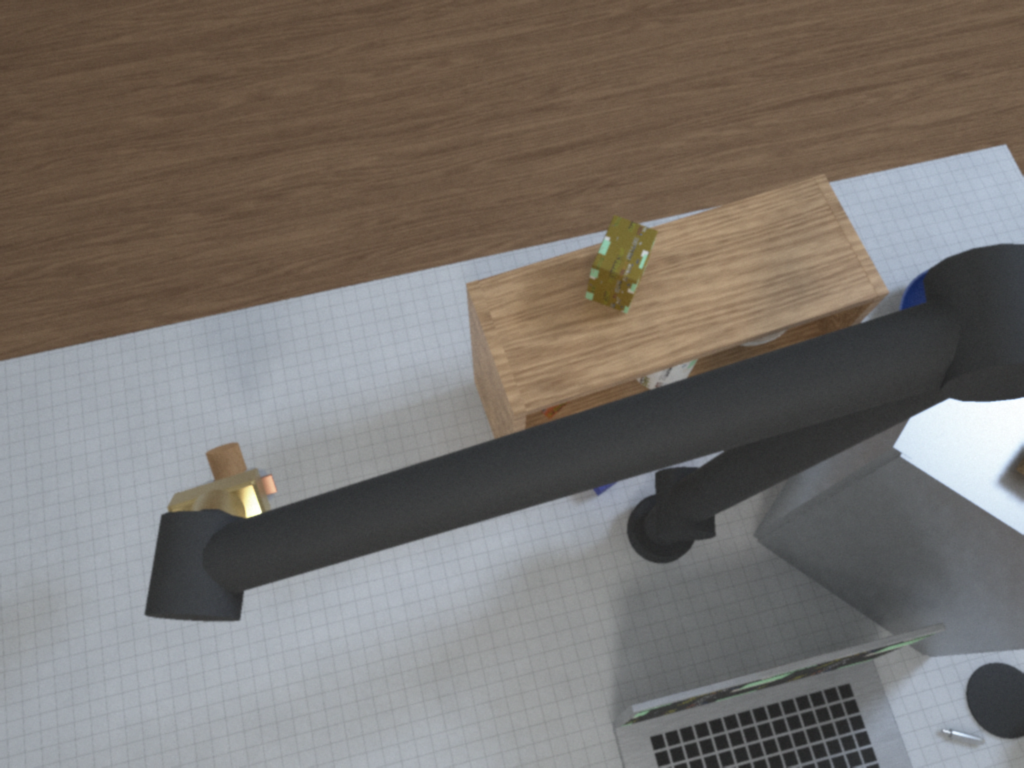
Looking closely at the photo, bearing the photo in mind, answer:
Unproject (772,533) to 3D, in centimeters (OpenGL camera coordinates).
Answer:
(33.1, -19.0, -108.1)

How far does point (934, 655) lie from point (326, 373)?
891 mm

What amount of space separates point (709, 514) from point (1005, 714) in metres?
0.517

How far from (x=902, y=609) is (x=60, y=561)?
1.068 m

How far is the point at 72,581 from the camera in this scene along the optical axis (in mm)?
1115

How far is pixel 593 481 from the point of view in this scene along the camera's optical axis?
547mm

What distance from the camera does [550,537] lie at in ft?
3.748

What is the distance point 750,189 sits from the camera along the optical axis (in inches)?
94.62

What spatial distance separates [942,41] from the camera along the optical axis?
2.591 metres

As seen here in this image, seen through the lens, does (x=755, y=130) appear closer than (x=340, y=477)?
No

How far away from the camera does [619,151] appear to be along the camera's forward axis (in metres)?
2.442

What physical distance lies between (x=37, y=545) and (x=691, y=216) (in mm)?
942

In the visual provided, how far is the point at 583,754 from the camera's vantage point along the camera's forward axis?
1051 millimetres

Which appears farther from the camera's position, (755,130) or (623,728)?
(755,130)

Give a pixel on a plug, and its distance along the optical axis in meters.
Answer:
(963, 736), 1.053 meters

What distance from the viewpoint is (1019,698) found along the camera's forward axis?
1.076 metres

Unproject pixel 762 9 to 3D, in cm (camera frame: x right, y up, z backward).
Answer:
(77.3, 115.6, -262.5)

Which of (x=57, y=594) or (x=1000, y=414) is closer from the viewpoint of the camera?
(x=1000, y=414)
